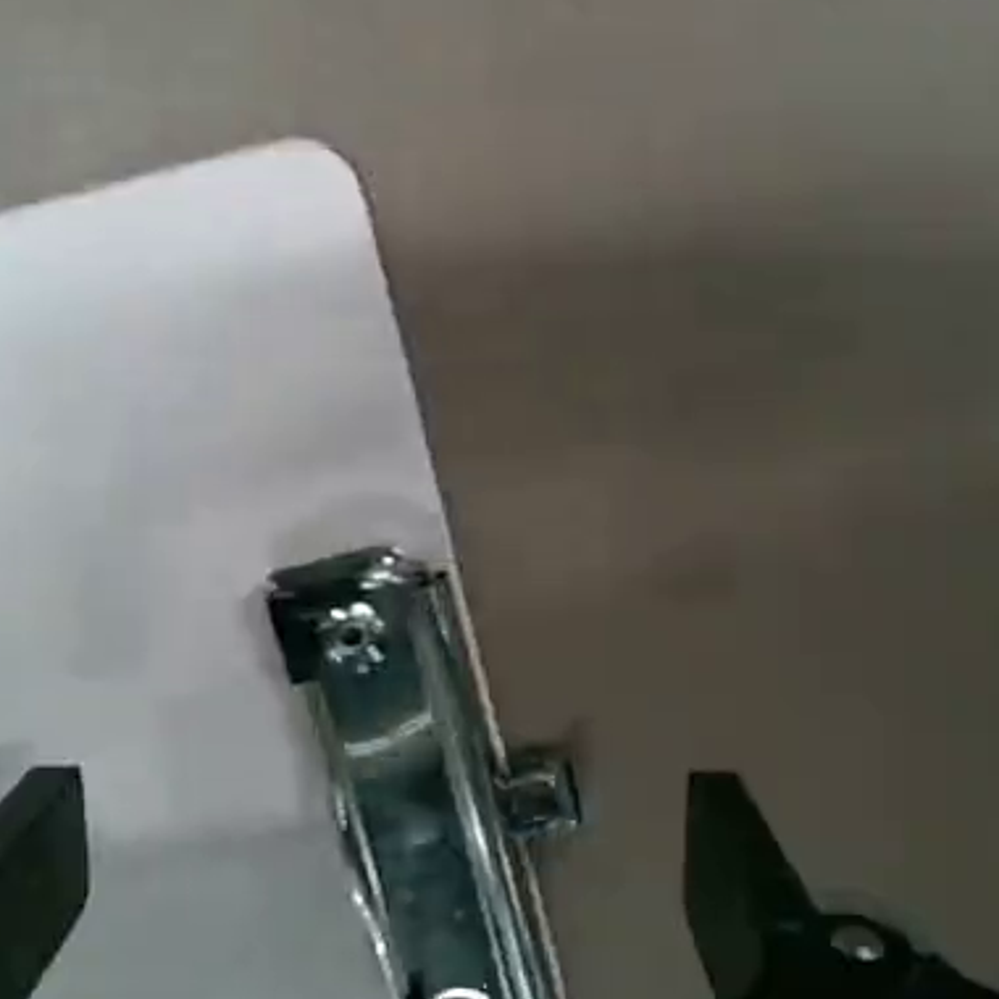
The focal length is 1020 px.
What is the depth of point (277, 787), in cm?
17.0
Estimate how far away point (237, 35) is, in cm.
14.7
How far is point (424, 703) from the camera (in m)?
0.163
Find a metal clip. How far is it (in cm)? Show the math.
Position in the image: (437, 816)
Edge pixels: (343, 838), (569, 770)
Span in pixels = √((569 − 343)² + (838 − 770)²) = 236 px
Physical span ≈ 3.9 cm
Depth = focal length × physical span / span in pixels = 1020 × 3.9 / 236 = 16.9 cm
